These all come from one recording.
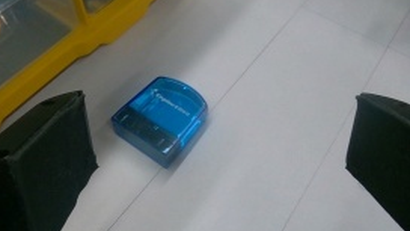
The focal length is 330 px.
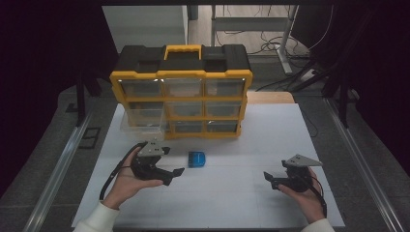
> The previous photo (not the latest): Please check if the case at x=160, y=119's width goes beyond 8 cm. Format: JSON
{"estimate": false}
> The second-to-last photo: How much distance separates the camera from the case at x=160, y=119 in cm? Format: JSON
{"estimate_cm": 23.2}
